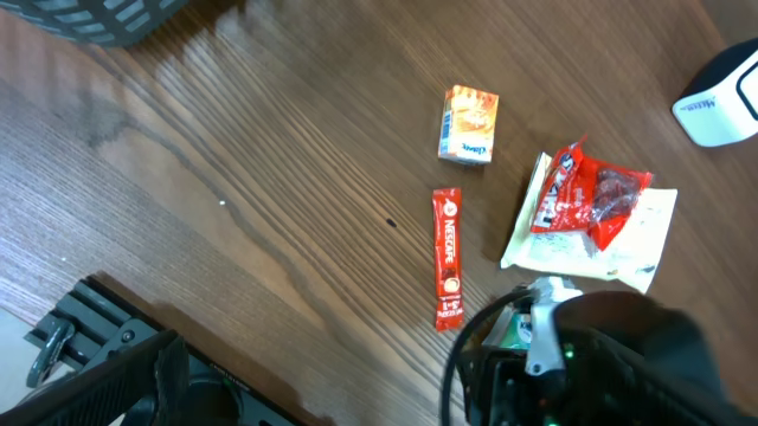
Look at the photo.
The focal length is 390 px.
> What's the left/right, up/down, in/out move that gets the jaws onto the grey plastic basket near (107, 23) in cm?
19 to the left, 8 up, 23 forward
> depth from camera for the packet near (467, 137)
(Unit: cm) Number only.
40
> sideways move needed to align with the red stick pack near (445, 197) in cm?
7 to the right
> How far is the packet near (467, 137) laterally from where the fingertips are in cm?
9 to the right
> How far must the end effector move forward until its tips are level with the red stick pack near (445, 197) in cm? Number only.
31
